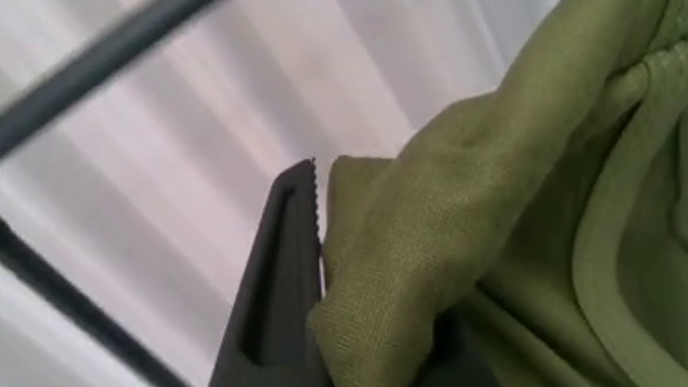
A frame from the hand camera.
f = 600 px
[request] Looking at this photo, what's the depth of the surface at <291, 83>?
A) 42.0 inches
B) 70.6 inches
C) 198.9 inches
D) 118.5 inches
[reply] A)
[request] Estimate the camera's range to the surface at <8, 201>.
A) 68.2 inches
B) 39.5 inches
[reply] B)
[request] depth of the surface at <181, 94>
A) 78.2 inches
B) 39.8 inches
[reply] B)
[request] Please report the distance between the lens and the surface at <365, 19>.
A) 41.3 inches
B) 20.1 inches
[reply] A)
